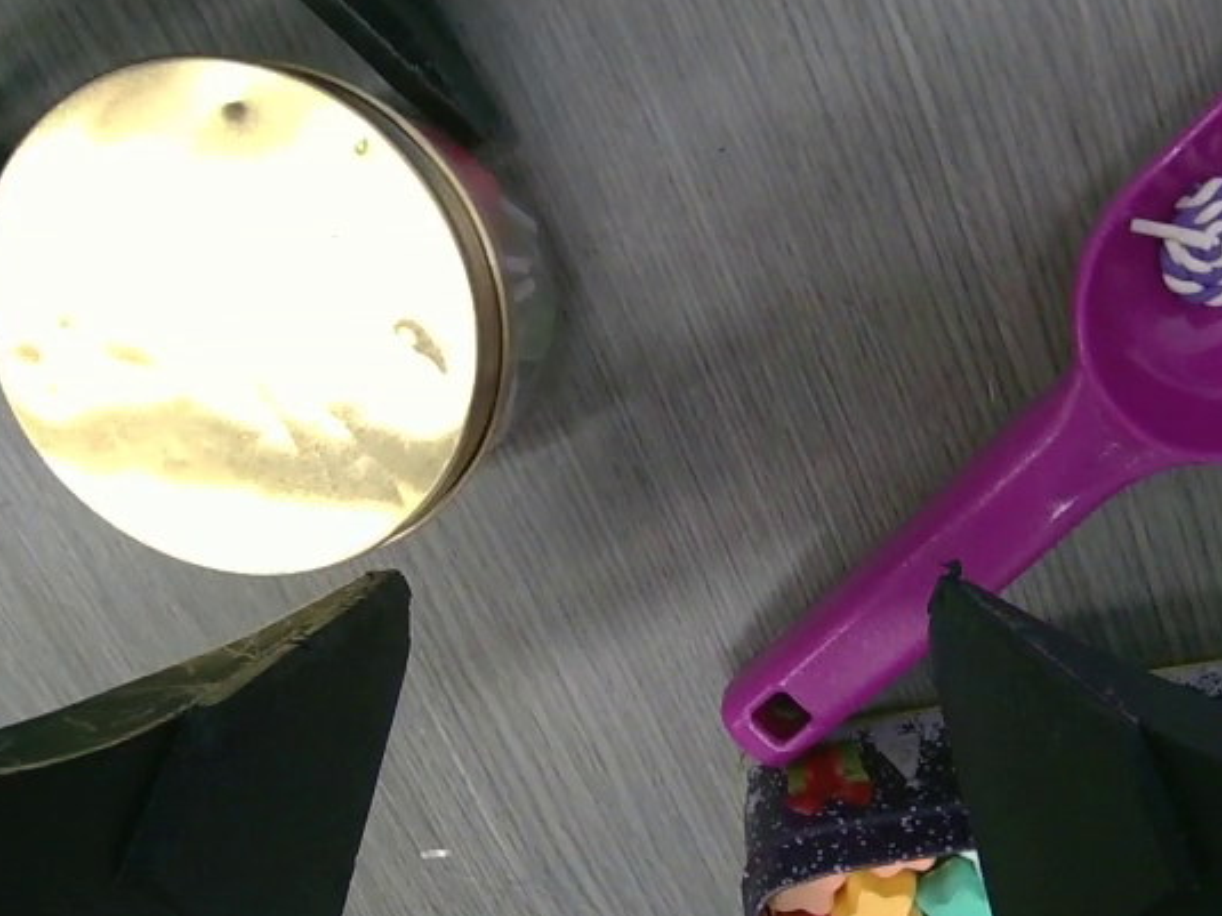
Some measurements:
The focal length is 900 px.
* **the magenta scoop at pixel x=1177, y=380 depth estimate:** 18 cm
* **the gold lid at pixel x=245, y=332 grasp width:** 8 cm
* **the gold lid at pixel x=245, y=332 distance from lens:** 14 cm
